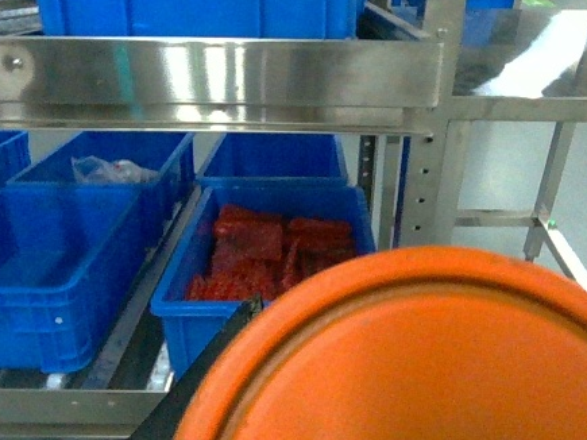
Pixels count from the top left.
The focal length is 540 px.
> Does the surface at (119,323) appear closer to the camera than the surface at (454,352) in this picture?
no
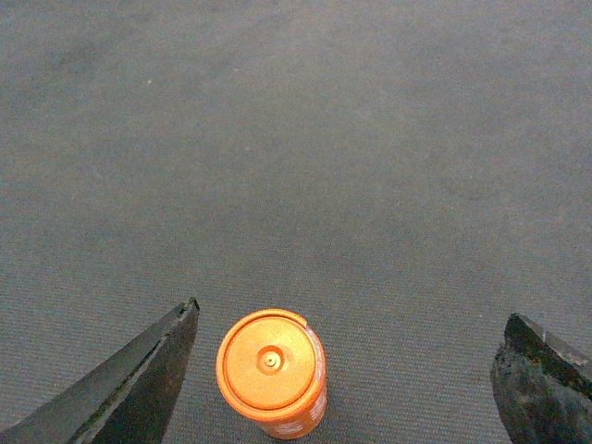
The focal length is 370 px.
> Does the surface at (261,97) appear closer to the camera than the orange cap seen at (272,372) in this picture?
no
